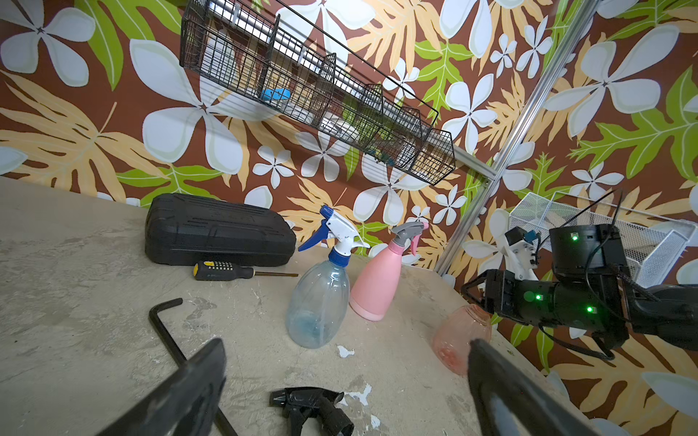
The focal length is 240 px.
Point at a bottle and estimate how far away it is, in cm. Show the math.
Location: (374, 289)
Edge pixels: (361, 316), (407, 223)
Size in pixels = sqrt((407 - 361)^2 + (316 - 223)^2) = 104 px
Physical size: about 19.4 cm
Depth = focal length * physical size / size in pixels = 240 * 19.4 / 104 = 44.8 cm
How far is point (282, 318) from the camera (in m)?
0.394
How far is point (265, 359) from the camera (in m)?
0.321
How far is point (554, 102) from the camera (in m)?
0.763
